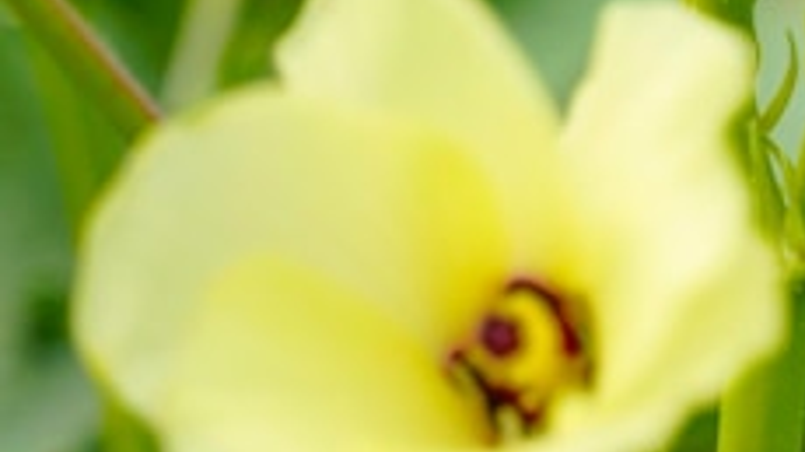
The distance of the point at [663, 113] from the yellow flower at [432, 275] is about 1.4 inches.
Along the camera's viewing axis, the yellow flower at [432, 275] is 14.5 inches out.
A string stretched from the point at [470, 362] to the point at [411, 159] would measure 1.0 inches.
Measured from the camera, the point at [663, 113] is 13.7 inches away.
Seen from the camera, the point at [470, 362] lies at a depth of 14.7 inches.
